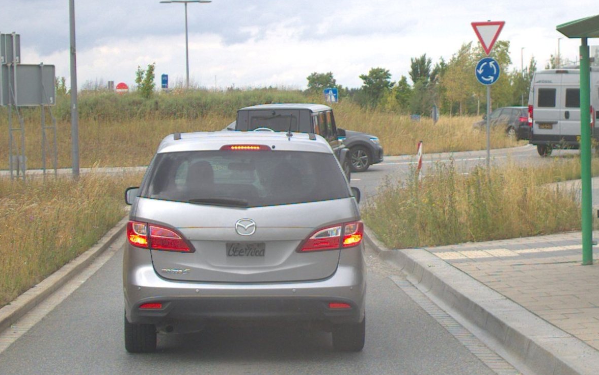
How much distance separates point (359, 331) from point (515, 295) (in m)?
3.70

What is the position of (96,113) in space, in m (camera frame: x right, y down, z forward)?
(-6.36, -2.30, 54.51)

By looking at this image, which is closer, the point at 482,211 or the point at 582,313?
the point at 582,313

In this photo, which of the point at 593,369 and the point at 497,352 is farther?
the point at 497,352

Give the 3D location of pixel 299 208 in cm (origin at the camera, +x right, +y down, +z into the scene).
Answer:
(0, 14, 1178)

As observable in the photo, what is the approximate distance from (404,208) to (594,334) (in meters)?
13.6

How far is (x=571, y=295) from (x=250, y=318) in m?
4.14

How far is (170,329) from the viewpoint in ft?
38.8

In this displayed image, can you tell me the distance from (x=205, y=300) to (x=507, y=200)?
12.3 metres

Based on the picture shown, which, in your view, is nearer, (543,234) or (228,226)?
(228,226)

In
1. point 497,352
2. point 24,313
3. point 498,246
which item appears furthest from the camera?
point 498,246

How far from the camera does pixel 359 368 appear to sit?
11.8m

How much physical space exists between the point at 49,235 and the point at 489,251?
5.39 m

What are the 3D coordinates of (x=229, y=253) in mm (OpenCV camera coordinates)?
(-475, 444, 11868)

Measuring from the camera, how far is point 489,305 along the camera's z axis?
1478 cm

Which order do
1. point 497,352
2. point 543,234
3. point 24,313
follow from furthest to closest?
point 543,234
point 24,313
point 497,352

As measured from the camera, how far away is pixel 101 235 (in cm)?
2364

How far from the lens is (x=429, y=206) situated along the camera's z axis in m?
24.7

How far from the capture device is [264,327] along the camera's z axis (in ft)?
39.9

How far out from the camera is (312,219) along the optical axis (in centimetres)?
1178

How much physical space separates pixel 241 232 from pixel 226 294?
427 millimetres

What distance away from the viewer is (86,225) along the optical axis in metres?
22.5

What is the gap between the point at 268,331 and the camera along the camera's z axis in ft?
40.8
